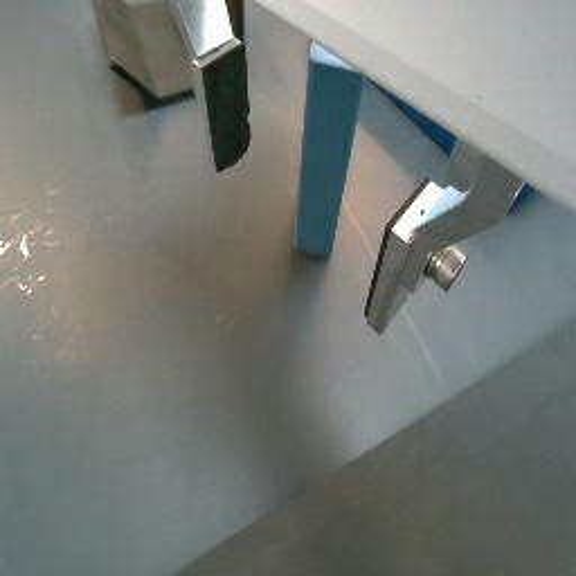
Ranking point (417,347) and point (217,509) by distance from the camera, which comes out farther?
point (417,347)

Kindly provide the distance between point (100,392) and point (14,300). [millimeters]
76

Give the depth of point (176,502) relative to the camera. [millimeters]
168

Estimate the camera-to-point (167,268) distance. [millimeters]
224

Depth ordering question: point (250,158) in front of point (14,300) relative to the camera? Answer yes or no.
no

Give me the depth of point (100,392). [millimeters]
189

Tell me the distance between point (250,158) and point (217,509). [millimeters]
184

